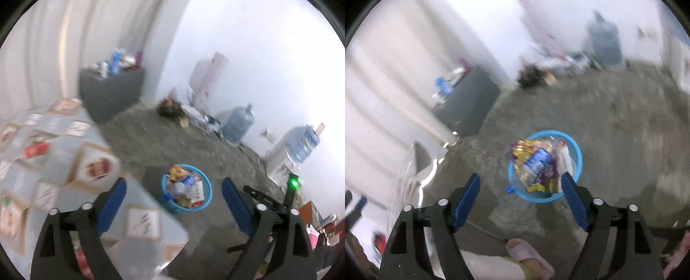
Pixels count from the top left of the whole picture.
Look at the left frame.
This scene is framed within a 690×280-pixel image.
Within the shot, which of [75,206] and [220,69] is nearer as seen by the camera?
[75,206]

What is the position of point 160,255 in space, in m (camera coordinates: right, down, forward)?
(-0.021, 0.202, 0.182)

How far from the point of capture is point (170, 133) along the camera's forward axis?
117.4 centimetres

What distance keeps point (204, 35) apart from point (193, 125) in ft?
3.469

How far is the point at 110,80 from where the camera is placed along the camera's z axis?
2.633 feet

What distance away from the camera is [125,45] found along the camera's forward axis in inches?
39.08

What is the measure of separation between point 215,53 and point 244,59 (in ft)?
1.071

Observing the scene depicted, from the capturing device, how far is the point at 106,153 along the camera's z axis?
302 mm

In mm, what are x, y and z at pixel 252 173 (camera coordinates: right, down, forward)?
(795, 272, 1143)

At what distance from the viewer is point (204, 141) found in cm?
124.5

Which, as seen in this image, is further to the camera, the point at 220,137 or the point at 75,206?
the point at 220,137

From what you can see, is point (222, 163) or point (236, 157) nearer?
point (222, 163)

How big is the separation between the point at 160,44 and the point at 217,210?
58.35 inches

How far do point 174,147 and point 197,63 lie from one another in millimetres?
1077

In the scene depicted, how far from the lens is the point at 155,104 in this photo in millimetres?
1403

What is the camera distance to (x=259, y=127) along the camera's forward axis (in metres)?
1.278

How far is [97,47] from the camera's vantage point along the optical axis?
2.498ft
